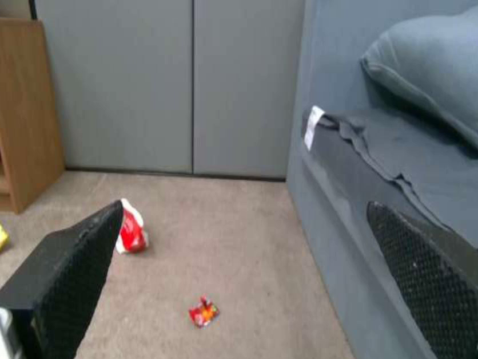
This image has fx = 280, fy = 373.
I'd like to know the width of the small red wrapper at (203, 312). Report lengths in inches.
2.4 inches
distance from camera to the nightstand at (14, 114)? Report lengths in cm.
88.9 centimetres
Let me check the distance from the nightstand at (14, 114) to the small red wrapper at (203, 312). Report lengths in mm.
785 millimetres
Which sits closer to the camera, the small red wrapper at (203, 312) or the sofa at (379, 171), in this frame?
the sofa
